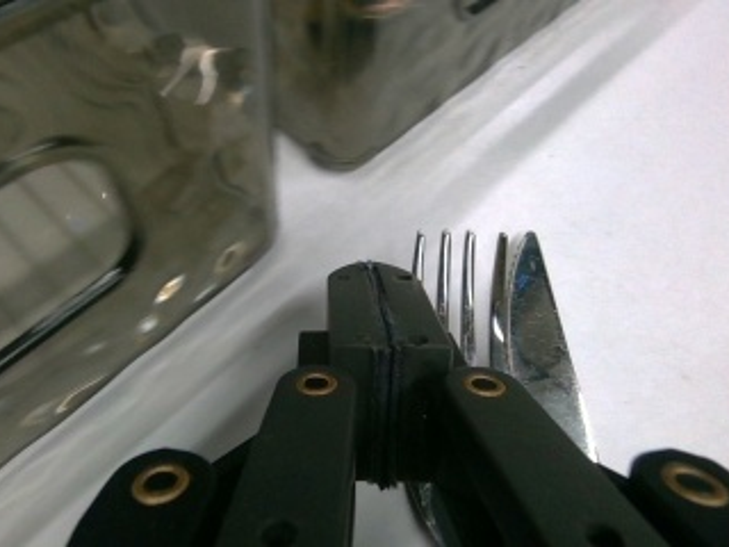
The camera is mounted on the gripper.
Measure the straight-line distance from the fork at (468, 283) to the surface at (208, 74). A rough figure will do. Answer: ~8 cm
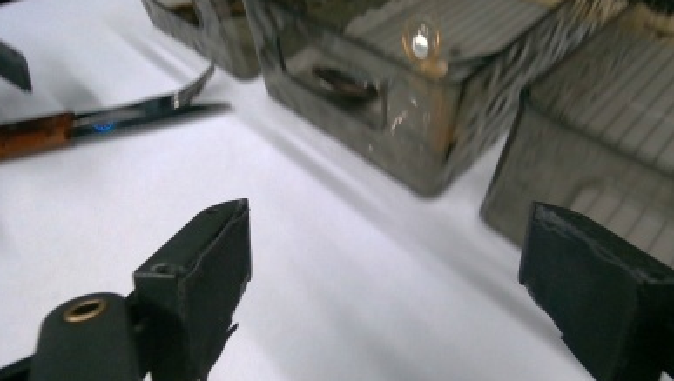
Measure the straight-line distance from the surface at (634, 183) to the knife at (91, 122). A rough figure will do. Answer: ~30 cm
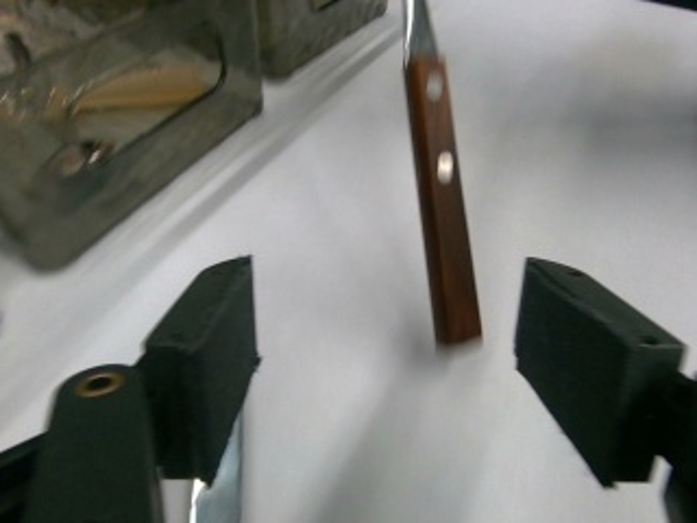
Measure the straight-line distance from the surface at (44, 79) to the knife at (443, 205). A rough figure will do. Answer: ~13 cm
